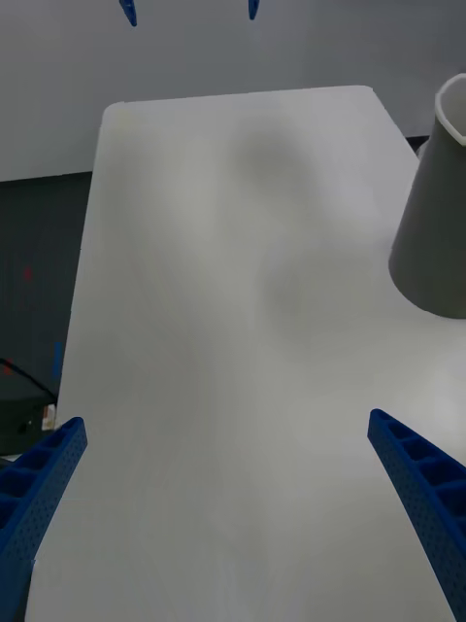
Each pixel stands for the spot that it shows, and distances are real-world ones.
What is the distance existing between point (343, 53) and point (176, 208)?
4.939 feet

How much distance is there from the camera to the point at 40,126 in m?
1.698

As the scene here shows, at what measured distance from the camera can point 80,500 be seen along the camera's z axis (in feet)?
1.242

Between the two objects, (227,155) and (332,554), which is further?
(227,155)

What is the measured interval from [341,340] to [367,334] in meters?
0.037

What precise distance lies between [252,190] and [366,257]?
8.95 inches

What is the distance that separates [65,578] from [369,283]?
492mm

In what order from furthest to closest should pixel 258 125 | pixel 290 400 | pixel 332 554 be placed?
pixel 258 125 → pixel 290 400 → pixel 332 554

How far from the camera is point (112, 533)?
14.30 inches

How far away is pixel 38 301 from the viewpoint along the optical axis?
1.493 metres

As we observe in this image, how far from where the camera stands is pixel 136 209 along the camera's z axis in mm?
630

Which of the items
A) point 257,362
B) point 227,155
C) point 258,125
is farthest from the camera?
point 258,125

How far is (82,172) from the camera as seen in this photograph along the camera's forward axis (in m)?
1.924

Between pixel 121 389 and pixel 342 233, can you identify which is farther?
pixel 342 233

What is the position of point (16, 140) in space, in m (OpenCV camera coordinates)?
(-0.974, -0.800, 1.733)

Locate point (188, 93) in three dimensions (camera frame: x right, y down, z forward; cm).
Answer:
(-17.8, -98.0, 168.1)

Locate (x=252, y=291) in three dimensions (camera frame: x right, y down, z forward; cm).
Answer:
(3.4, -3.3, 53.7)

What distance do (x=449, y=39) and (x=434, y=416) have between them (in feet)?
6.374

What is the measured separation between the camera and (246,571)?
34.8 cm

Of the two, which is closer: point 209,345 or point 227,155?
point 209,345

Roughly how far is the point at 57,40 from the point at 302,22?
96.1 centimetres

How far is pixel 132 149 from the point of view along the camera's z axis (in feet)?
2.392

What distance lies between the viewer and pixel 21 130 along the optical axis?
5.573 feet
